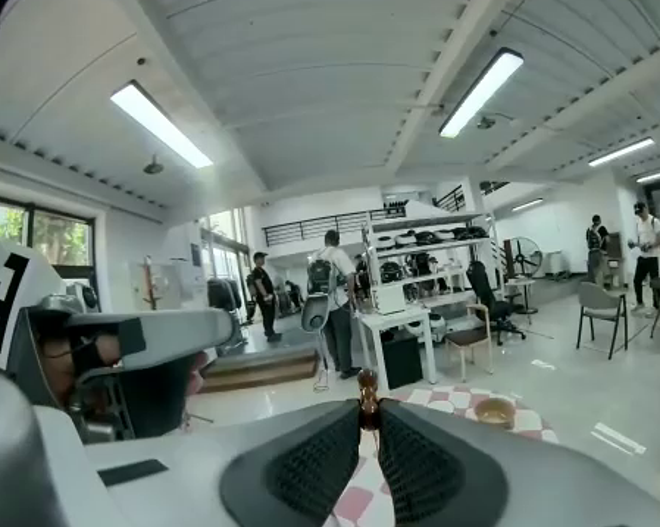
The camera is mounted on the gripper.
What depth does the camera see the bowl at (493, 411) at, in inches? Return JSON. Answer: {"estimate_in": 16.3}
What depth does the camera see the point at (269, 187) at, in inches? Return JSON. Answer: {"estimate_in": 130.6}
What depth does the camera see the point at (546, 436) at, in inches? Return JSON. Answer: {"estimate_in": 10.7}
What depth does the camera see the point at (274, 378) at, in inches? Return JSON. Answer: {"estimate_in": 105.7}
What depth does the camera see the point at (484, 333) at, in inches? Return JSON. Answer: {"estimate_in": 67.1}
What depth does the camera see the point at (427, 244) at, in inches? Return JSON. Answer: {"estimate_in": 111.1}
